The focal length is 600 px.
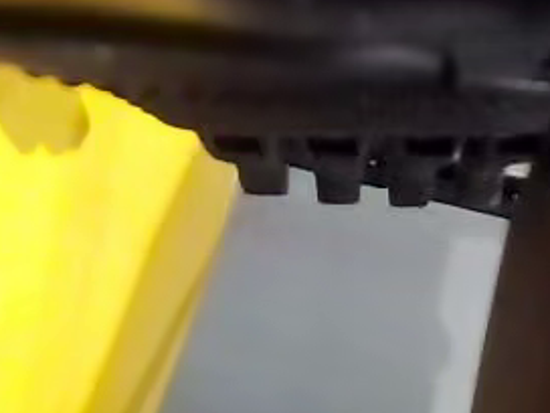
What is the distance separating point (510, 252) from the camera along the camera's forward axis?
0.209 ft

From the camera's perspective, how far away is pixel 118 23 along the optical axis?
5.6cm

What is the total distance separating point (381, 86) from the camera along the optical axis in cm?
5.6

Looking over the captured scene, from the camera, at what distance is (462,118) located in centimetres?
6.2

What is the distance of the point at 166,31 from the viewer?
55mm

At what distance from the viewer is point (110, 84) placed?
6.6 centimetres

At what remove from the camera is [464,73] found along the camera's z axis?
5.3cm

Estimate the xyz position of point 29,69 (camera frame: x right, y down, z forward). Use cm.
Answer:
(-2.3, -1.3, 6.5)

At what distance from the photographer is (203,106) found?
2.78 inches

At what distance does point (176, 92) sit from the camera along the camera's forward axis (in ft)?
0.22

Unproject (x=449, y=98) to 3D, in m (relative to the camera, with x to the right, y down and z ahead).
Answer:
(0.017, -0.010, 0.057)
